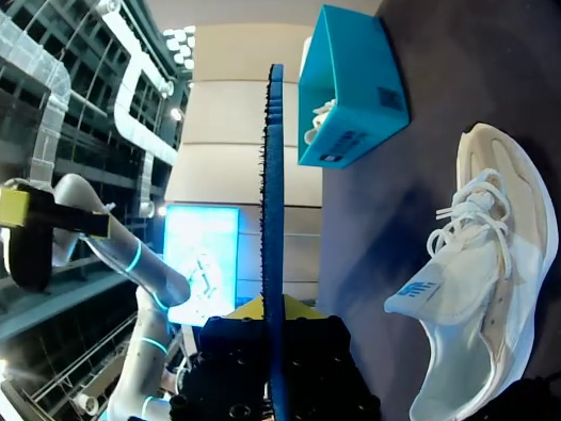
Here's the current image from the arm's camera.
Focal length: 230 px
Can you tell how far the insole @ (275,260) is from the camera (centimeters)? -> About 8.0 centimeters.
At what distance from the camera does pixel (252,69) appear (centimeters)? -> About 201.6 centimeters.
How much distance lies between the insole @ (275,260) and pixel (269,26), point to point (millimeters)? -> About 1971 millimeters.
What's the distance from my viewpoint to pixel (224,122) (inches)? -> About 85.0 inches.
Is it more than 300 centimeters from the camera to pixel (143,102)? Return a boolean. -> True
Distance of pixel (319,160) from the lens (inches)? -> About 23.4 inches.
